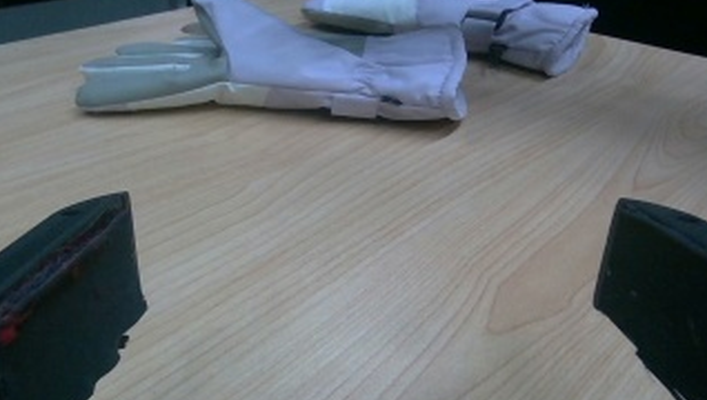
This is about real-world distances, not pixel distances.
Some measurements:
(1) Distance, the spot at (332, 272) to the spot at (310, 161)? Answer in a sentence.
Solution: The vector from the spot at (332, 272) to the spot at (310, 161) has a length of 3.4 in.
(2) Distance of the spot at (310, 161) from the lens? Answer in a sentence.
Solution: From where the picture was taken, the spot at (310, 161) is about 10.1 in away.
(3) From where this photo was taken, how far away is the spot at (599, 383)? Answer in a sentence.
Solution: The range from the camera to the spot at (599, 383) is 6.0 in.
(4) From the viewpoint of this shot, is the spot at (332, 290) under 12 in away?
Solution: yes
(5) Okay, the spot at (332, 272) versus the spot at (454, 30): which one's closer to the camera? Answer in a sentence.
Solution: The spot at (332, 272) and the spot at (454, 30) differ in depth, and the closer of them is the spot at (332, 272).
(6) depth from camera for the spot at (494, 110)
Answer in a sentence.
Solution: The distance from the camera to the spot at (494, 110) is 12.4 in.
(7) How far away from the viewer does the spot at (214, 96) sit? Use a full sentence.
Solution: The distance between the camera and the spot at (214, 96) comes out to 11.6 in.
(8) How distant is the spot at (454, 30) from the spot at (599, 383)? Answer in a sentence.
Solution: The actual distance between the spot at (599, 383) and the spot at (454, 30) is close to 9.5 in.
